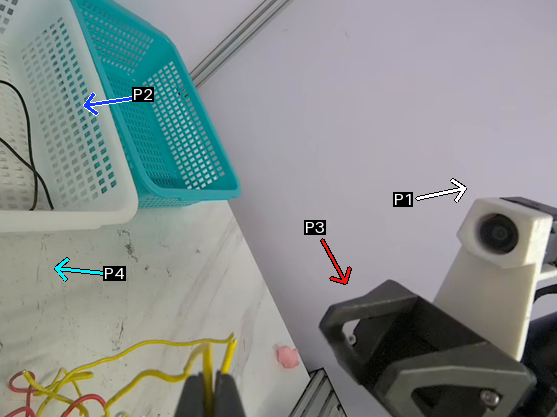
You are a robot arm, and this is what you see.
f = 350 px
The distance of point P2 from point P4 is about 0.186 m.
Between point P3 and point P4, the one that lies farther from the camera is point P3.
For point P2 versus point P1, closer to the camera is point P2.
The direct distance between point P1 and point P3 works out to 0.274 m.
